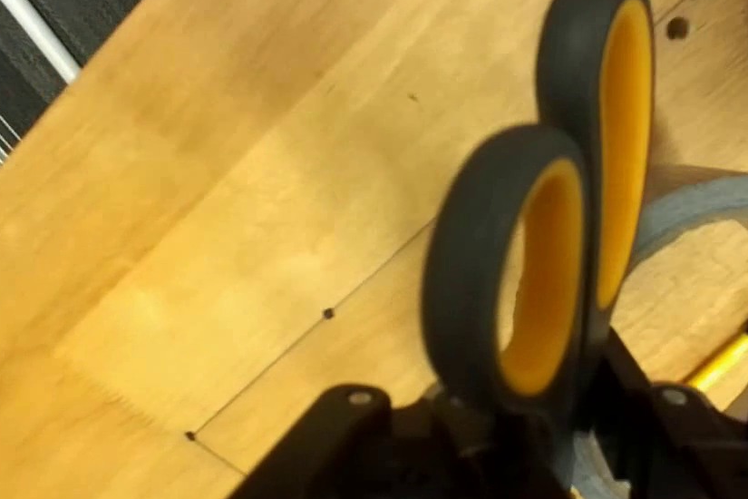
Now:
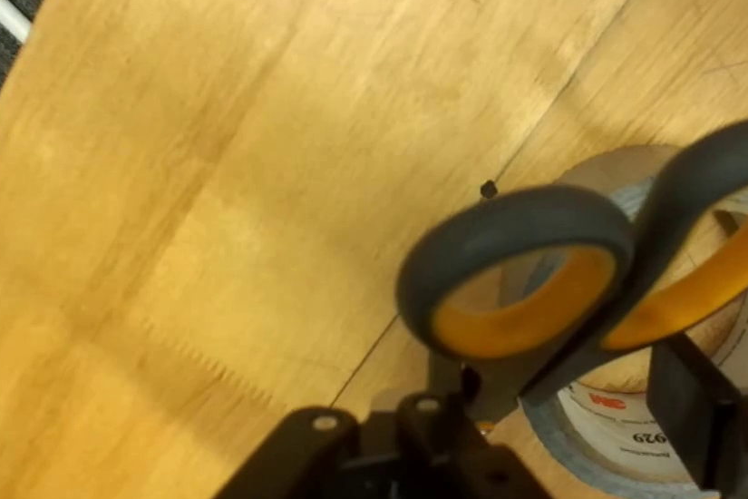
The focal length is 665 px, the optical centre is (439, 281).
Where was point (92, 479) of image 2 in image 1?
[7, 454]
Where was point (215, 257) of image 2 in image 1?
[126, 322]
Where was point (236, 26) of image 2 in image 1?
[165, 181]
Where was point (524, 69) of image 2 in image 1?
[362, 244]
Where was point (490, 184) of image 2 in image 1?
[330, 309]
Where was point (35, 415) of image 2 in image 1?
out of view
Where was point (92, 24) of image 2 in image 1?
[59, 158]
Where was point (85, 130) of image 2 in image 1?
[42, 224]
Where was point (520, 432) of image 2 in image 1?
hidden
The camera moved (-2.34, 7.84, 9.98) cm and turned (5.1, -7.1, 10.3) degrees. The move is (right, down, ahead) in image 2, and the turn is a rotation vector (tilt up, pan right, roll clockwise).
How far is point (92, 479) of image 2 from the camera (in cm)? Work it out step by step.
Match in image 1: (7, 454)
Lens distortion: small
Corrected for the turn = (7, 454) rotated by (-5.1, 7.1, -10.3) degrees = (145, 570)
Parallax in y = 570 - 479 = 91 px
Pixels from centre = 570 - 281 = 289 px
Depth = (focal length × move down - pixels from centre × move ahead) / parallax = (665 × 7.84 - 289 × 9.98) / 91 = (5213.6 - 2884.22) / 91 = 2329.38 / 91 = 25.6 cm
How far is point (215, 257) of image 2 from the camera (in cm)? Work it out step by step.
Match in image 1: (126, 322)
Lens distortion: small
Corrected for the turn = (126, 322) rotated by (-5.1, 7.1, -10.3) degrees = (235, 425)
Parallax in y = 425 - 257 = 168 px
Pixels from centre = 425 - 281 = 144 px
Depth = (focal length × move down - pixels from centre × move ahead) / parallax = (665 × 7.84 - 144 × 9.98) / 168 = (5213.6 - 1437.12) / 168 = 3776.48 / 168 = 22.5 cm
